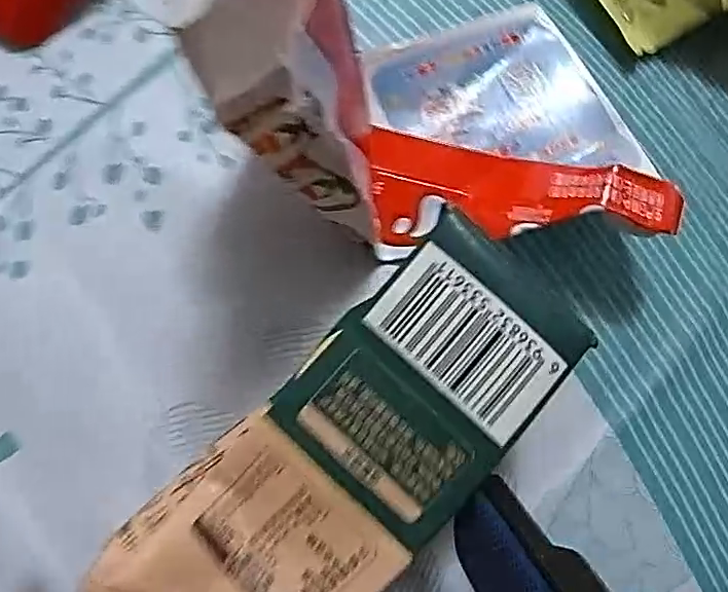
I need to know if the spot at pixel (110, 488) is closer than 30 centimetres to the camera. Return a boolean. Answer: True
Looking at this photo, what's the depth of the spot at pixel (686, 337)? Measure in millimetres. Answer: I'd say 168 millimetres.
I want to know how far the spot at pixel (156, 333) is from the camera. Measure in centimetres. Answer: It's about 15.2 centimetres away.
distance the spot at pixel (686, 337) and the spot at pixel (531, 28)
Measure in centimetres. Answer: 9.8 centimetres or so.
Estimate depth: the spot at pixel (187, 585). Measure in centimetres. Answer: That's 10.0 centimetres.
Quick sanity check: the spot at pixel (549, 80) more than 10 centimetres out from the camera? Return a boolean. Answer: True
